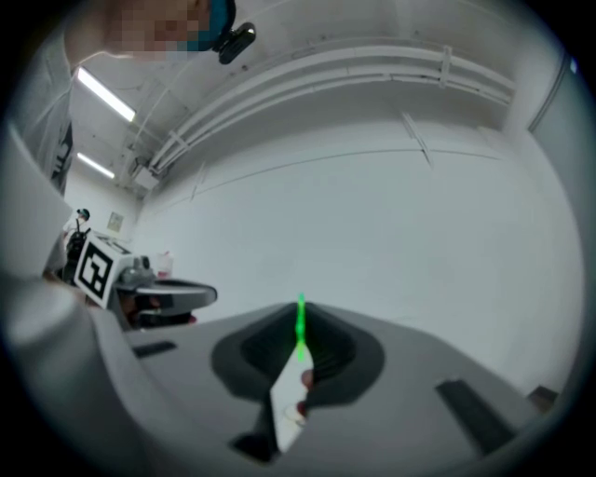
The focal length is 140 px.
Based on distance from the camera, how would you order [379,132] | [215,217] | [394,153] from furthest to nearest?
[215,217] > [379,132] > [394,153]

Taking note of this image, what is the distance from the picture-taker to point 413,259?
586 millimetres

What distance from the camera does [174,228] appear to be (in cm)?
148.6

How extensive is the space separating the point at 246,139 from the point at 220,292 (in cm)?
173.9

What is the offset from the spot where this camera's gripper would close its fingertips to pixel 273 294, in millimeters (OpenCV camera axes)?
(-153, 301, 690)

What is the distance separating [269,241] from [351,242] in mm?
507

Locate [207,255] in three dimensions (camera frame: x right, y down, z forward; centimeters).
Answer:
(-81.2, 17.4, 109.4)

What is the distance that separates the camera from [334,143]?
3.308 feet

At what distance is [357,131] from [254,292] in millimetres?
1459

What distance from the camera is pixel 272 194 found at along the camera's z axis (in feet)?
3.327

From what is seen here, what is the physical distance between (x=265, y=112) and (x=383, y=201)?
2.032m

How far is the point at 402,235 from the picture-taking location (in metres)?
0.639

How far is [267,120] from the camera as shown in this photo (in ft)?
4.887

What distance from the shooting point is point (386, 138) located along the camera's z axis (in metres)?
0.853

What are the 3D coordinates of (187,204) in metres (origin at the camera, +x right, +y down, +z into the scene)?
(-1.450, -0.405, 1.509)

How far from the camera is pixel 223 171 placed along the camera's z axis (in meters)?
1.435

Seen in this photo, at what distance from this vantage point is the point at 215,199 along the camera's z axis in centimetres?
127.7

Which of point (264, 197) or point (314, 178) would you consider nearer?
point (314, 178)

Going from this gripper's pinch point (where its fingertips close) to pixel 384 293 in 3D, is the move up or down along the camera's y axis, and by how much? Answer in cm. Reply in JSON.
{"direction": "down", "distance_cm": 23.1}

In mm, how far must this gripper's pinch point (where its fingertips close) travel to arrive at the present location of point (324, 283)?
659

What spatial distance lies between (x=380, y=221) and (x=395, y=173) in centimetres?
34.8

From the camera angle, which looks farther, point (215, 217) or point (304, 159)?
point (215, 217)

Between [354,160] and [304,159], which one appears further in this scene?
[304,159]

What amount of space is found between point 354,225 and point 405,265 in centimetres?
33.7

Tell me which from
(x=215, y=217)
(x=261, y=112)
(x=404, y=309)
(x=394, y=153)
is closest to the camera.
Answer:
(x=404, y=309)

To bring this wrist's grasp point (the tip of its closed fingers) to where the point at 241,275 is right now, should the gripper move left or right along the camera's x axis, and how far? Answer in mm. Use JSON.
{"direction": "left", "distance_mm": 396}

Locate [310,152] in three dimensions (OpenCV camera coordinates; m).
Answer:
(0.084, -0.663, 1.017)
